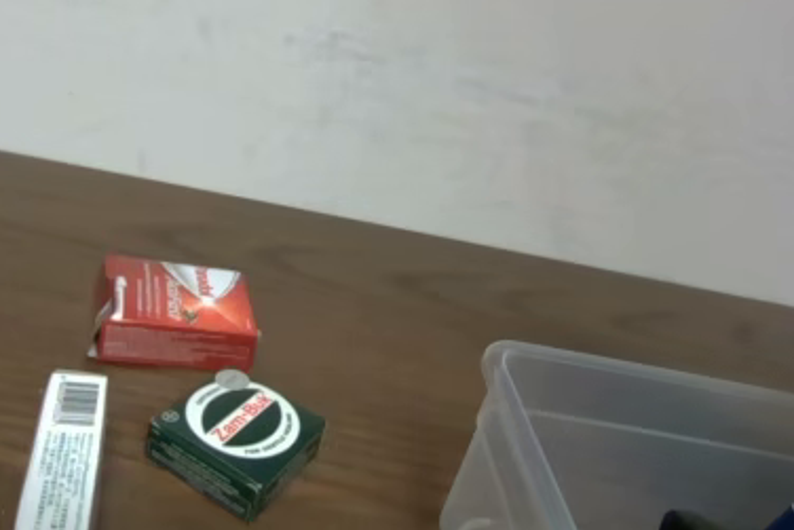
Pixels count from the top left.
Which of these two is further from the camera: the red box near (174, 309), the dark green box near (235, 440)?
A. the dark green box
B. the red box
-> B
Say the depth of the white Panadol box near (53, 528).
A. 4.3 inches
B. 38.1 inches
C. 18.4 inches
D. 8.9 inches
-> D
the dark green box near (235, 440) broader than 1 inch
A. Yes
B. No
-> A
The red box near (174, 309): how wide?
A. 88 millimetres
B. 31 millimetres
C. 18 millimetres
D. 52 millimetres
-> A
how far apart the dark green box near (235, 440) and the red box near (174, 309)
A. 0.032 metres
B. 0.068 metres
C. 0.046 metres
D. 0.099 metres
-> D
